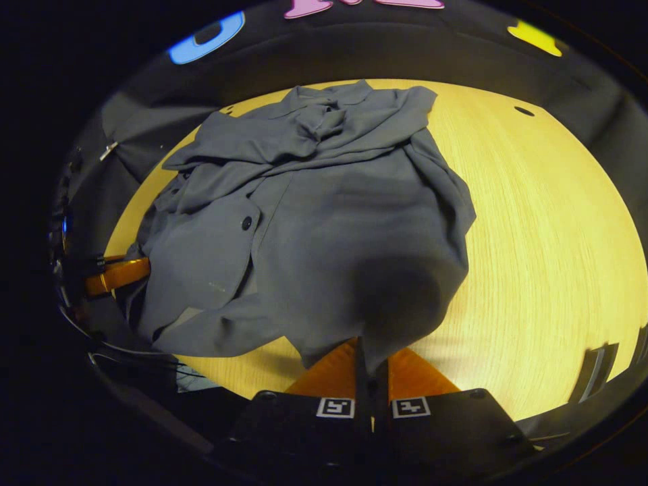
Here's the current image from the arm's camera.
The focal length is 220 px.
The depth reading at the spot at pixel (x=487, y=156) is 19.4 centimetres.
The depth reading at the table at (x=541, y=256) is 12.0 centimetres.
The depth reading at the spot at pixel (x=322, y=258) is 16.6 centimetres.
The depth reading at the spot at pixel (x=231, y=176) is 24.1 centimetres.
